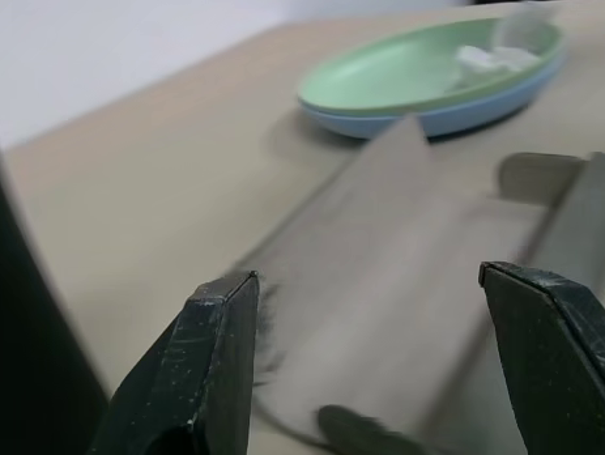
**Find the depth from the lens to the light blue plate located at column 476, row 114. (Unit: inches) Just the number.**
12.9

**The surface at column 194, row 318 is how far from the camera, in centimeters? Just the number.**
7.5

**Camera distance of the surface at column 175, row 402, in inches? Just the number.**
2.4

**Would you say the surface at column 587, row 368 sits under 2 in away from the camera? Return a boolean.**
false

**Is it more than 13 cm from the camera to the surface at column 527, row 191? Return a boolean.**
true

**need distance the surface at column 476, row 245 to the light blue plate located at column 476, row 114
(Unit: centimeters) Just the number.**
12.6

